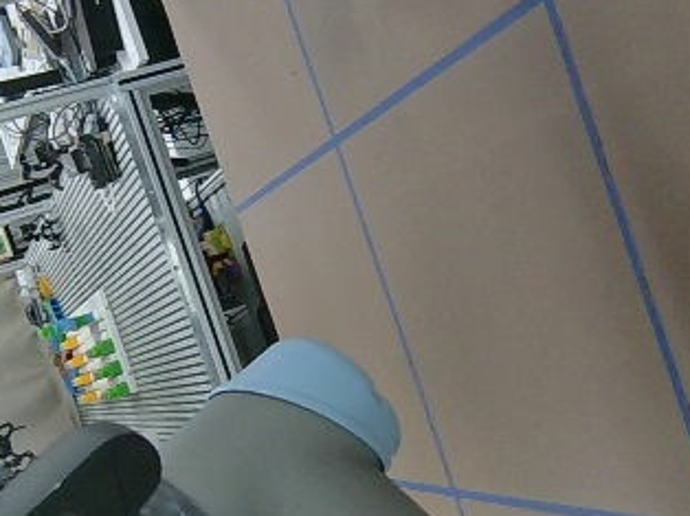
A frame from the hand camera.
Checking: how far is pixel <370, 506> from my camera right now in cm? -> about 41.5 centimetres
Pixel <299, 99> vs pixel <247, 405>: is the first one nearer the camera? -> no
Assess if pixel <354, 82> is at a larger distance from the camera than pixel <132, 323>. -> no
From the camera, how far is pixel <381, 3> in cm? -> about 93.3 centimetres
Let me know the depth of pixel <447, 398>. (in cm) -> about 105.5 centimetres
